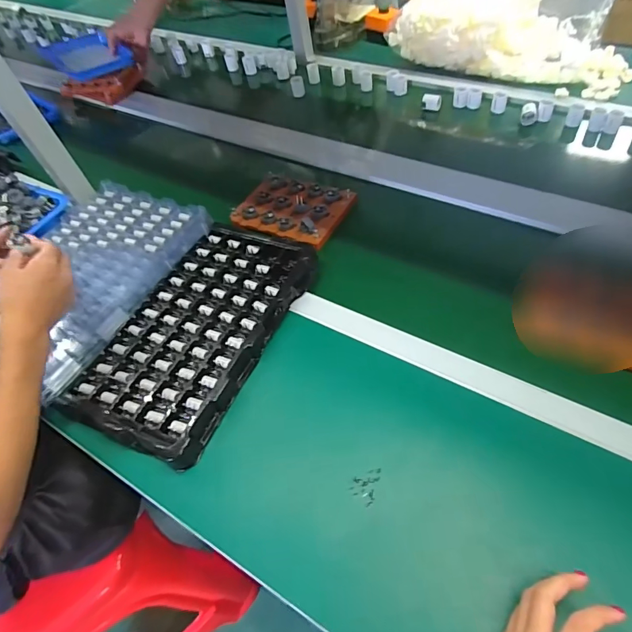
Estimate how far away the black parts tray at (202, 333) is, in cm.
59.8
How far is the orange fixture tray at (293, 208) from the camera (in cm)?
73.1
